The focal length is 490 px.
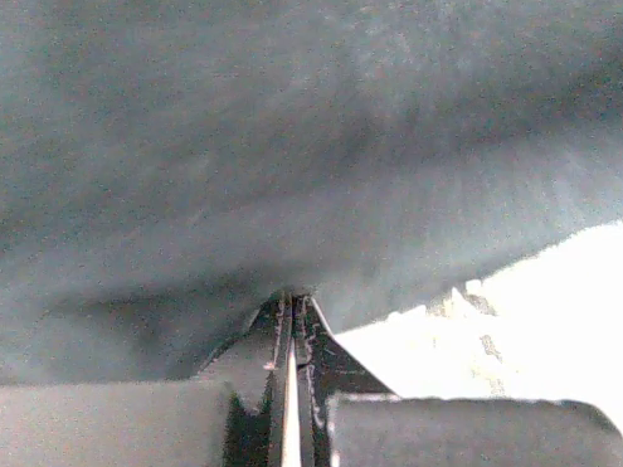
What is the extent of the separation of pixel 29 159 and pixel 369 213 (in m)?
0.127

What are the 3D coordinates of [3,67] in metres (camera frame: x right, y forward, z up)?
(-0.105, 0.165, 0.057)

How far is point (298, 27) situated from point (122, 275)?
109 mm

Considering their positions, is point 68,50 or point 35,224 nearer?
point 68,50

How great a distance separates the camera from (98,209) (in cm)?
18.1

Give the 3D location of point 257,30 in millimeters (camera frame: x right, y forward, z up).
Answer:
(-17, 157, 64)

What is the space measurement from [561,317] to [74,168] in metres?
0.195

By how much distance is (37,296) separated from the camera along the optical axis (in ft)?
0.621

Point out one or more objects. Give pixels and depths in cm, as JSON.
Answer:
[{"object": "dark cloth", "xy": [275, 126], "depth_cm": 16.9}]

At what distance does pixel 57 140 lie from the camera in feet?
0.578

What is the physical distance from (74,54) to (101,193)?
0.158 ft

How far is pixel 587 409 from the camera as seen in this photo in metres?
0.034

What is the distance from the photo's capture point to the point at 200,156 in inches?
6.85

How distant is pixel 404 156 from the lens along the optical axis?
173mm

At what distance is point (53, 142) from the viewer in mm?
176

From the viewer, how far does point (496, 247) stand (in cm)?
19.1
